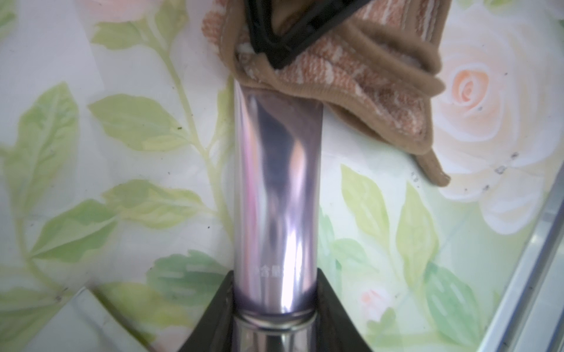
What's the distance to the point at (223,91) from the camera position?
The depth is 10.5 centimetres.
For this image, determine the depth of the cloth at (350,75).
8.4 centimetres.
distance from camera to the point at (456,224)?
Close to 11.5 centimetres.
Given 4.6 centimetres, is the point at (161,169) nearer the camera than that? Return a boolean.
False
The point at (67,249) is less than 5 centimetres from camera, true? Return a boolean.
False
